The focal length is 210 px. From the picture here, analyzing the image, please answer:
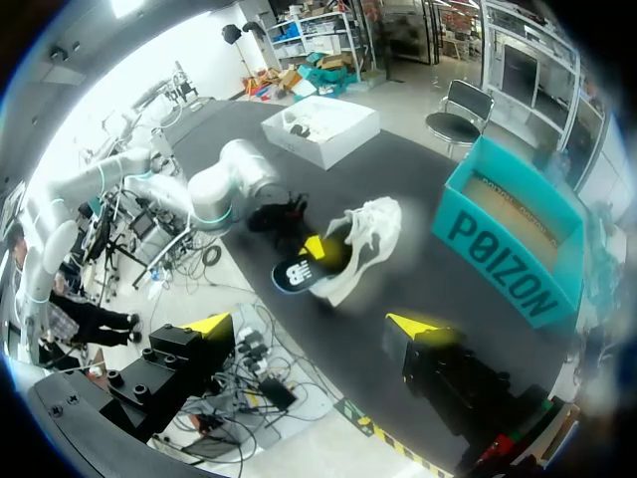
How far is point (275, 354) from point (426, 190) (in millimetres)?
1028

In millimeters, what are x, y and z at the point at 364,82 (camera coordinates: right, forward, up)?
(837, 2528, 2501)

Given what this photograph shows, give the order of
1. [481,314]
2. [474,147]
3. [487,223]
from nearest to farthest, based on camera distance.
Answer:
[487,223], [481,314], [474,147]

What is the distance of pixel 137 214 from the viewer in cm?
163.9

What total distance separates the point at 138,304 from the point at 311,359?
2.24 metres

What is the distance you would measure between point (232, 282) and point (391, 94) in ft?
10.21

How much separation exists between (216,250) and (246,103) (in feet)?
4.00

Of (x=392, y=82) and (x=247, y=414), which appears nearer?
(x=247, y=414)

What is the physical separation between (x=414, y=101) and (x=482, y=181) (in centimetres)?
254.9

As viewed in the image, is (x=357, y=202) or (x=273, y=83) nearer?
(x=357, y=202)

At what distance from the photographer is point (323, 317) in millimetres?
424

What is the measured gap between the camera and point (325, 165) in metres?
0.63

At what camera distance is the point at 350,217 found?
398 mm

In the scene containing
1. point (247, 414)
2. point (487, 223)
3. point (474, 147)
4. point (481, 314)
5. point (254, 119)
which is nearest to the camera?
point (487, 223)

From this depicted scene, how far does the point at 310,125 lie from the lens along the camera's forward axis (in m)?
0.69

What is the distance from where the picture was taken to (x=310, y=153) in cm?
64.7

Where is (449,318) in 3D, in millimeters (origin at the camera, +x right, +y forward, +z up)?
(286, 347, -159)

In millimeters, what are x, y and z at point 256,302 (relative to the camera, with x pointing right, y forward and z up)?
(-353, 1278, -388)

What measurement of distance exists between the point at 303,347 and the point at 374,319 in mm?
160

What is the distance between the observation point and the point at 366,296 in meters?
0.42

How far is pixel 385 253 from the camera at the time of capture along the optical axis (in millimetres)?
437

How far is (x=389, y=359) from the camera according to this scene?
34.4 centimetres

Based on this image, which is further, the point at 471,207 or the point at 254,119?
the point at 254,119
